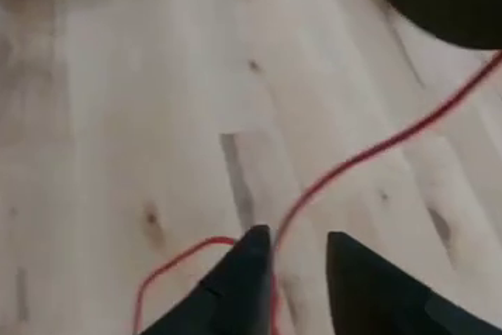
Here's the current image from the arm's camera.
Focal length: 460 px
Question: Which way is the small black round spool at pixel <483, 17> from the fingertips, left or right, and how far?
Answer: 3.7cm right.

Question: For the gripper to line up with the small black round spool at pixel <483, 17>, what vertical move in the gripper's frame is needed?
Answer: 5.2cm up.

